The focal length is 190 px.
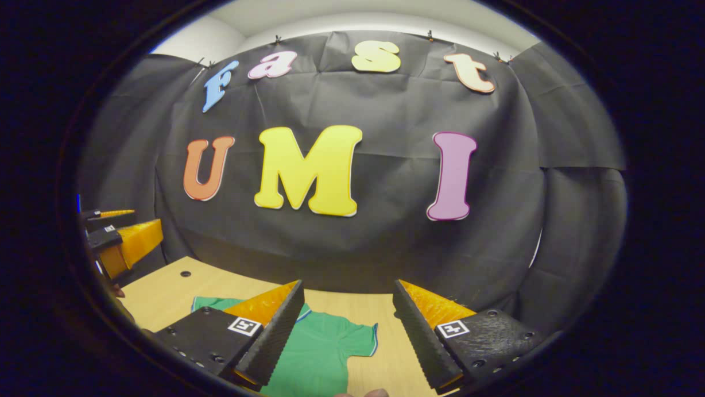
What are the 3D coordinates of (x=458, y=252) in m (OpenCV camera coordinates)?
(0.365, 0.208, 0.534)

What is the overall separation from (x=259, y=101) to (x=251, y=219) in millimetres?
521

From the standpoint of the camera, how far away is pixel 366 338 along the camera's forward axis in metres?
0.361

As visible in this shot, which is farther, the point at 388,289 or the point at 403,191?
the point at 388,289

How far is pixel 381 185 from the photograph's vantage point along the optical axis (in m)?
0.529

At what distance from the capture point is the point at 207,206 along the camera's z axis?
551 millimetres

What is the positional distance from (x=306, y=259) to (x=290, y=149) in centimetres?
41.2

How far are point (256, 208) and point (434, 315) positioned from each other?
60.1 centimetres

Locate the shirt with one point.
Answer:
[321,353]

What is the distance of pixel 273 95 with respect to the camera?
574mm

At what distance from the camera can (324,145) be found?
0.545 m

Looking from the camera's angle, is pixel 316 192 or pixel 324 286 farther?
pixel 324 286

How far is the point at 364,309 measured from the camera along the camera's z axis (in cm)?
51.1

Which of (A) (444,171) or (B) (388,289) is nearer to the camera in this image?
(A) (444,171)

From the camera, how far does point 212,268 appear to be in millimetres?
577

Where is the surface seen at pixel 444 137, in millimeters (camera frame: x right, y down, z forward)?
(294, -223, 511)

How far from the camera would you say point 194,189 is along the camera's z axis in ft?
1.814

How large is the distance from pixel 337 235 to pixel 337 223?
4.2 cm
